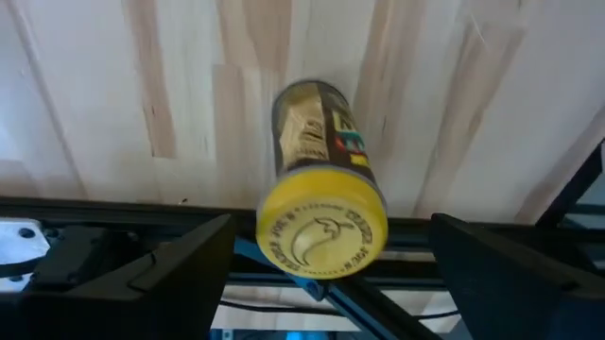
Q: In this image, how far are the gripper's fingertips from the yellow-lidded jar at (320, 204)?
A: 1.1 centimeters.
